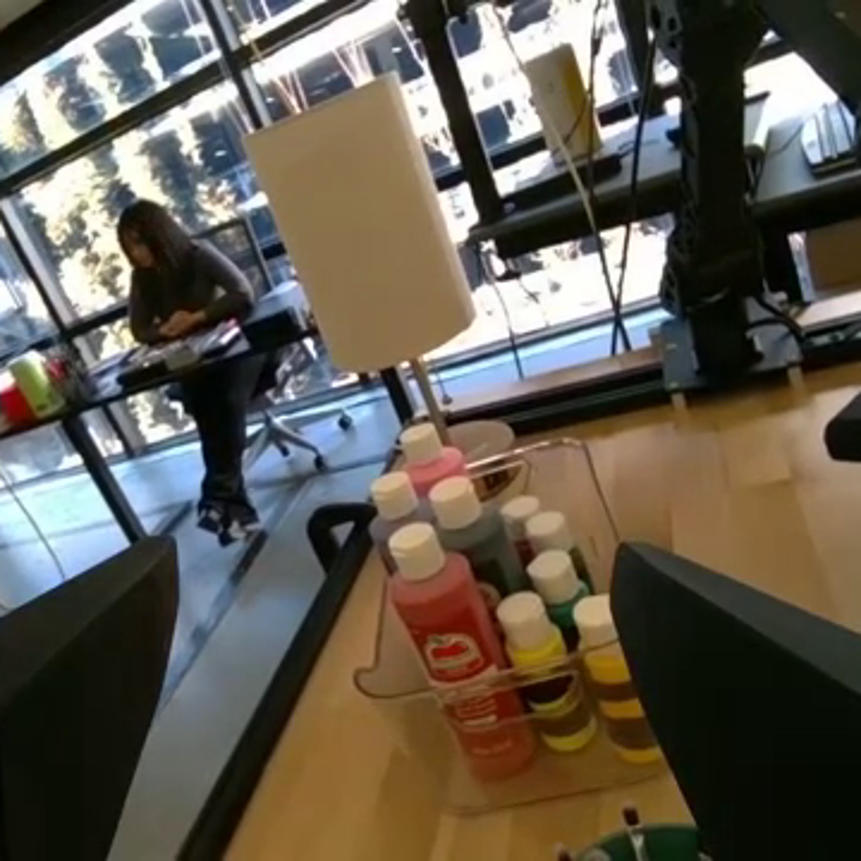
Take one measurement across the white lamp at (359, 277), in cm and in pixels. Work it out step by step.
Actual size ~ 14.5 cm
Edges: (308, 298), (450, 241)
Size in the image = sqrt((450 - 308)**2 + (298 - 241)**2) = 153 px
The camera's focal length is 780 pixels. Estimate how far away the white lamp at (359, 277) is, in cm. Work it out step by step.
Distance from the camera = focal length * actual size / size in the image = 780 * 14.5 / 153 = 73.9 cm
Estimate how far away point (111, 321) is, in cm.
408.9
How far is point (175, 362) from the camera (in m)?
2.42
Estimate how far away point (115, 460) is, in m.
4.46
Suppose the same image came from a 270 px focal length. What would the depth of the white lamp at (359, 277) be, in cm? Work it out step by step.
Distance from the camera = focal length * actual size / size in the image = 270 * 14.5 / 153 = 25.6 cm
